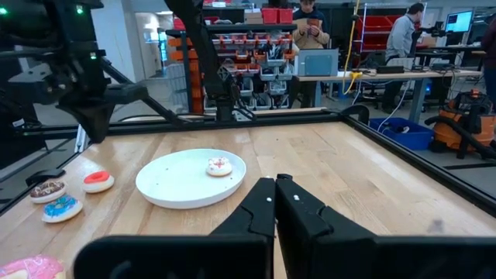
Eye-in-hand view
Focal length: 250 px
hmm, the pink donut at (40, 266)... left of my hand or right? left
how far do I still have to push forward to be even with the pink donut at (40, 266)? approximately 98 millimeters
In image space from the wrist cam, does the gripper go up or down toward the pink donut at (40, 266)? down
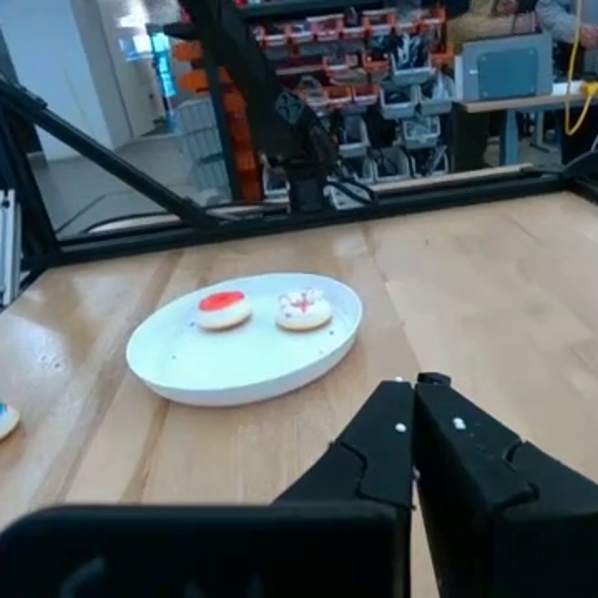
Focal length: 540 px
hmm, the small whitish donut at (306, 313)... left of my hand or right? left
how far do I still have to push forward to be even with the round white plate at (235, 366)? approximately 287 millimeters
